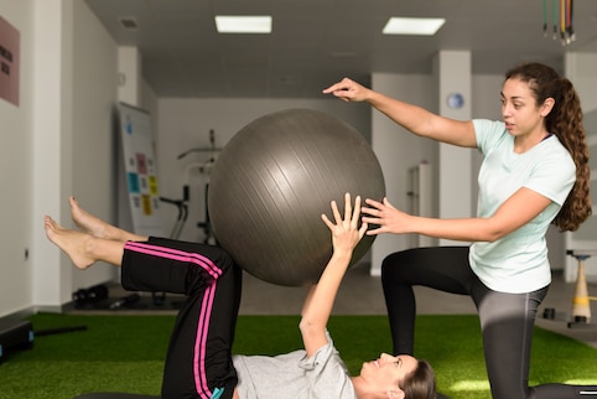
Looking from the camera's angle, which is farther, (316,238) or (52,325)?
(52,325)

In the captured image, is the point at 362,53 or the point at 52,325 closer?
the point at 52,325

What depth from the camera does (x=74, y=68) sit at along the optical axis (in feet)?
19.3

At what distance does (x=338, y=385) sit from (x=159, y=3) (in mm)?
5048

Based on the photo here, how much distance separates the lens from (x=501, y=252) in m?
2.31

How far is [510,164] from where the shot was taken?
2305 millimetres

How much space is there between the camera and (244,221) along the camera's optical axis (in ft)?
6.37

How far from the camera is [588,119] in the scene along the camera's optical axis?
25.8 feet

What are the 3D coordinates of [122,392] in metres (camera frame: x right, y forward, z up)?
(-0.67, 2.58, -0.73)

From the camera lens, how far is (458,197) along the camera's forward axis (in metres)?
7.95

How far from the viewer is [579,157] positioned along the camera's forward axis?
2.25 m

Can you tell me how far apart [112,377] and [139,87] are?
5610mm

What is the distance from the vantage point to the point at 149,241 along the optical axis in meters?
2.06

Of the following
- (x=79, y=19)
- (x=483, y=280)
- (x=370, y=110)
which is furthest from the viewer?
(x=370, y=110)

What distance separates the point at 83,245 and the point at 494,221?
1.24 metres

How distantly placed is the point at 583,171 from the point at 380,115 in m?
6.97

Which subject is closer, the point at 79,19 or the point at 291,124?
the point at 291,124

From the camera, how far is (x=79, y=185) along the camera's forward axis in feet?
19.9

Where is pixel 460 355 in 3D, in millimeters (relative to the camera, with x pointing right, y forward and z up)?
(806, 3388, -775)

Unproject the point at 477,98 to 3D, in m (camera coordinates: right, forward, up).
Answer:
(2.46, 9.43, 1.38)

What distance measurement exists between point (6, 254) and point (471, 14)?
4.67 metres

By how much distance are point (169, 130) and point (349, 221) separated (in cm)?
930

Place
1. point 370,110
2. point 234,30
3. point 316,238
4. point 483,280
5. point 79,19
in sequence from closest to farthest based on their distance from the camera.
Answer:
point 316,238
point 483,280
point 79,19
point 234,30
point 370,110
